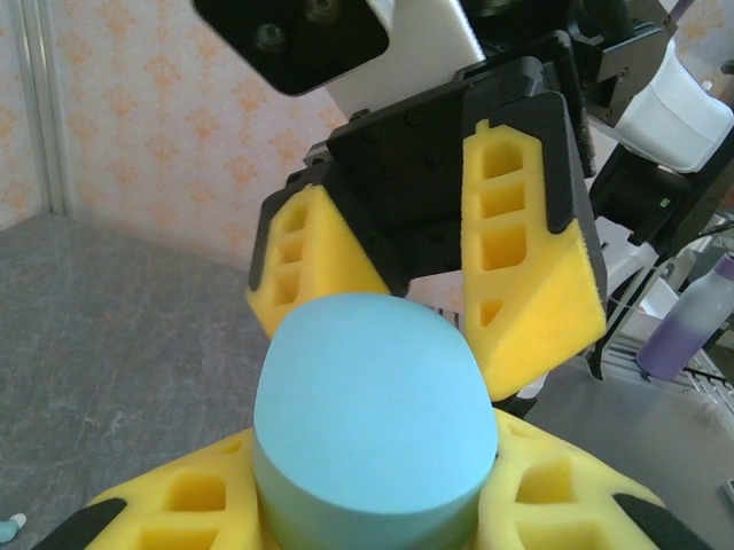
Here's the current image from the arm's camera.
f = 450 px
Give me the depth of the case located at x=373, y=401. About 69 mm.
Can you tell if the purple bottle located at x=688, y=320 is closer to the camera than the point at x=697, y=49? Nope.
How far is the purple bottle located at x=688, y=320 to the case located at x=373, y=401? About 888 mm.
Depth of the point at x=690, y=256 from the viewer? About 1011 mm.
depth check: the point at x=119, y=97 beyond the point at x=504, y=254? Yep.
The point at x=569, y=304 — depth? About 96 mm.
Looking at this photo, is the point at x=426, y=363 or the point at x=159, y=100 farther from where the picture was taken? The point at x=159, y=100.
What's the 3D distance the point at x=697, y=49 to the point at x=119, y=97? About 861 mm.
